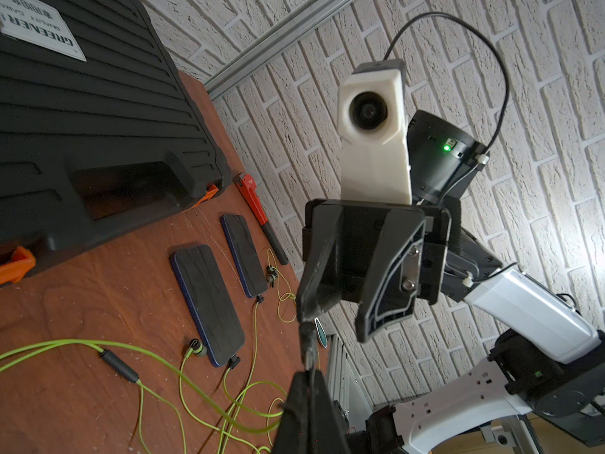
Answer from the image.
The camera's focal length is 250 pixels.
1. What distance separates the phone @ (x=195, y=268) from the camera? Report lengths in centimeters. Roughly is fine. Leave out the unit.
33
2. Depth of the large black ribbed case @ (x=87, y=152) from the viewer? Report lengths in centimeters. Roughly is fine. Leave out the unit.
18
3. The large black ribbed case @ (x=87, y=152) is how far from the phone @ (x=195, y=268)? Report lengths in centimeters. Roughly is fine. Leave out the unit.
18
